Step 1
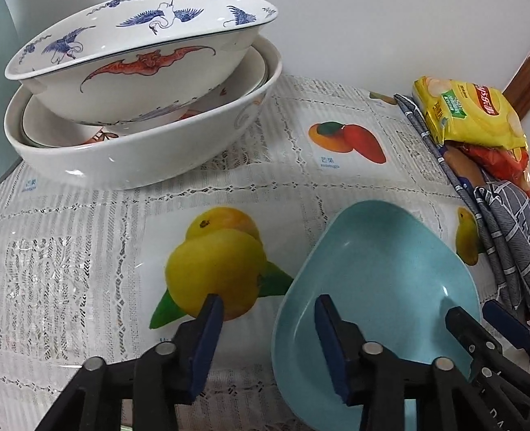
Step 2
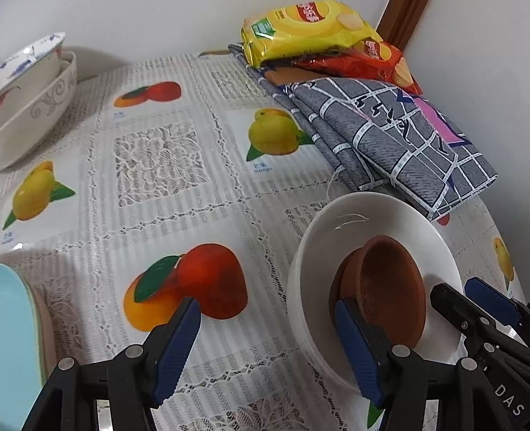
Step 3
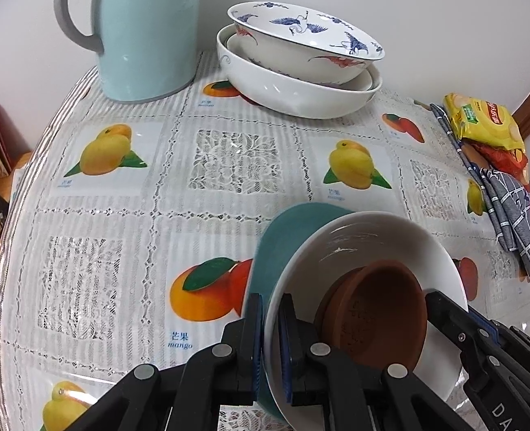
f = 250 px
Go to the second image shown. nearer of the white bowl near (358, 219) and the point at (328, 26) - the white bowl near (358, 219)
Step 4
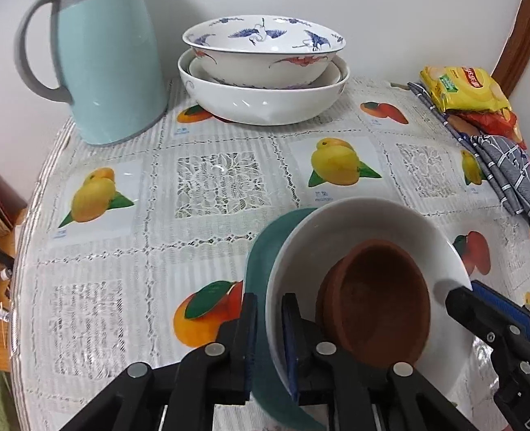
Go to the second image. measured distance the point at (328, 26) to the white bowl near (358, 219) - 27.6 cm
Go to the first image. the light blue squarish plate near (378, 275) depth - 14.3 cm
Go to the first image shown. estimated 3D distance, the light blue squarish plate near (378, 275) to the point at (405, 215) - 4.3 cm
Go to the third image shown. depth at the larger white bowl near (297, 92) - 20.6 cm
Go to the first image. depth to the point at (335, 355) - 7.4 cm
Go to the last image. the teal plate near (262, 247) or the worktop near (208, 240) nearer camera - the teal plate
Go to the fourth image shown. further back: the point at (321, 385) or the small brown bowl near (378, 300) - the small brown bowl near (378, 300)
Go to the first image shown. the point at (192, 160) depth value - 12.8 cm
